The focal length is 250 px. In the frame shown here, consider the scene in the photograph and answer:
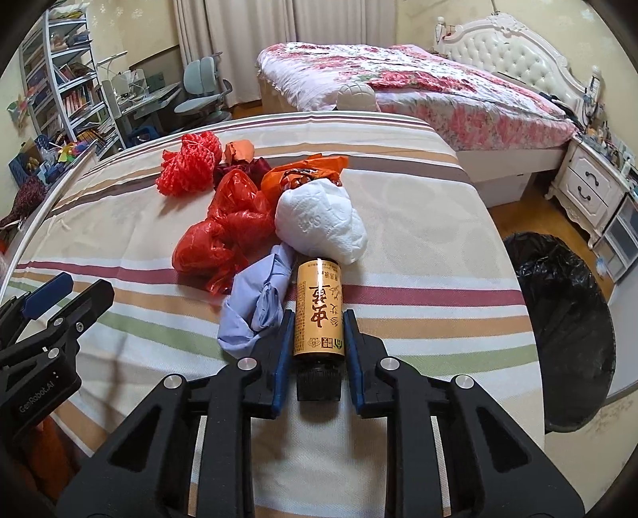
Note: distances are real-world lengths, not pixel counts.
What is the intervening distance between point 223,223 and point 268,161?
0.414 feet

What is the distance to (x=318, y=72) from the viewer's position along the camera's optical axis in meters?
0.598

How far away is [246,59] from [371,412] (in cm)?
288.5

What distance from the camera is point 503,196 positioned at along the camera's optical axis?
1.040 metres

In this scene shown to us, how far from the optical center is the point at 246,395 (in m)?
0.065

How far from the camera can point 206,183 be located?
0.208m

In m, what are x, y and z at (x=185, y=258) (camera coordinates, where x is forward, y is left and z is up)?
(0.126, 0.077, 0.000)

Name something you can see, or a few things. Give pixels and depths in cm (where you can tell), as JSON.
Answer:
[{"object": "crumpled pale blue cloth", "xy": [255, 307], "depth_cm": 11.6}, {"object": "black liner", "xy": [558, 295]}, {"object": "dark red scrap", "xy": [259, 165], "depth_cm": 19.2}, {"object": "small bottle", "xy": [318, 305], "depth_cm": 10.8}, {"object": "red mesh net", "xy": [191, 165]}, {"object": "crumpled red plastic bag", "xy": [223, 235], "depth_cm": 13.5}]

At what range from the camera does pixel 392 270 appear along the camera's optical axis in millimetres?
145

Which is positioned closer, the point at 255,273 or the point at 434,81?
the point at 255,273

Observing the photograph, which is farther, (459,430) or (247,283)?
(247,283)

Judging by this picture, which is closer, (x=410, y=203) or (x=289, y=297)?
(x=289, y=297)

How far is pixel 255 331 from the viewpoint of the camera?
4.31 inches

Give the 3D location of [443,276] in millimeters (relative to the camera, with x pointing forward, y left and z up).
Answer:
(140, -77, -12)

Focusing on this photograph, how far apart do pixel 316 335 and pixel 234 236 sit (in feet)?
0.249

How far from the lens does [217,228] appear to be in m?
0.133

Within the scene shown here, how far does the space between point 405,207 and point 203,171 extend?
0.588ft

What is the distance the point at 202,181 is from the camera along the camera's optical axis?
204 millimetres
